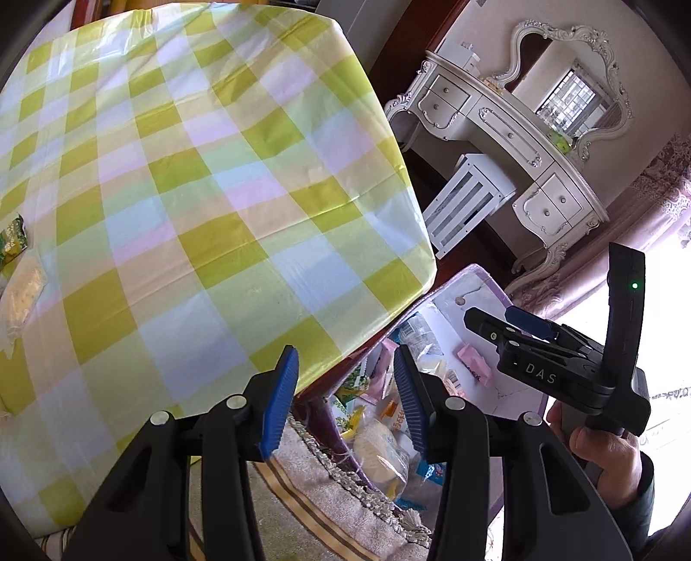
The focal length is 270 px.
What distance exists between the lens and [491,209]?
0.976 meters

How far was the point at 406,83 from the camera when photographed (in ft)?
3.697

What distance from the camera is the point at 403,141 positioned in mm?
1694

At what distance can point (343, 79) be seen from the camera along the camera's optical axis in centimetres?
23.0

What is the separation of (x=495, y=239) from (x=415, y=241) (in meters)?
1.625

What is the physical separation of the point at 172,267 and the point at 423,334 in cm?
30.7

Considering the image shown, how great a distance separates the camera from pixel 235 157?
0.784ft

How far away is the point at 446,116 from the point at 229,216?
1.280 m

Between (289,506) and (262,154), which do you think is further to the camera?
(262,154)

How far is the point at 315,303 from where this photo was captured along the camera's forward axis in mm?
199

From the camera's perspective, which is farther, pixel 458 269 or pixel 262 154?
pixel 458 269

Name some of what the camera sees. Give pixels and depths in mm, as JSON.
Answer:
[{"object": "checked table", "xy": [194, 172], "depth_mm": 212}]

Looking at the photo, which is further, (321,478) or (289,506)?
(321,478)

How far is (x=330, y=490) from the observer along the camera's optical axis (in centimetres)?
12.5

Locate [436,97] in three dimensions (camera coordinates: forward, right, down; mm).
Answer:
(1018, 444, -940)

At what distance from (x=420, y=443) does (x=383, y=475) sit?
0.679ft

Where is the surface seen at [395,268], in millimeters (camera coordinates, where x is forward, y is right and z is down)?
(252, 46, -18)

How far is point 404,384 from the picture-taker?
100mm
